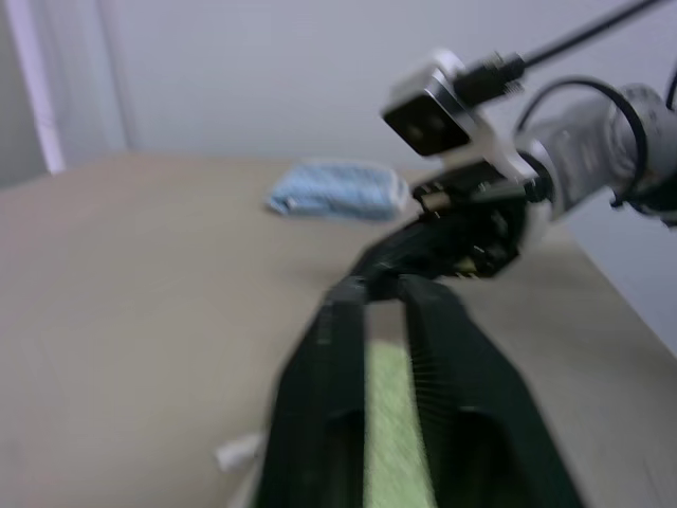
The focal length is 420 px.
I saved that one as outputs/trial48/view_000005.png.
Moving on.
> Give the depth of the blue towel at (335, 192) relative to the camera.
50.9 cm
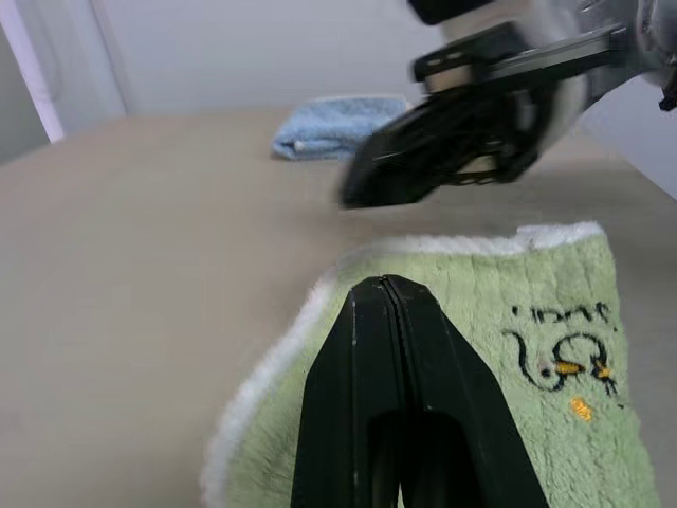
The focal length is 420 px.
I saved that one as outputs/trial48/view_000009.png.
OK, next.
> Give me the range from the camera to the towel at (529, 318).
17.4 cm
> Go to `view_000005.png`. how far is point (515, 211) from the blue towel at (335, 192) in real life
31.3 cm
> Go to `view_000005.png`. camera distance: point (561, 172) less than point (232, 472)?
no
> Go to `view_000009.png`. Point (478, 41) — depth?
16.0 cm
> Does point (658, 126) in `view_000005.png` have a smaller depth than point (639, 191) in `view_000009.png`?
yes
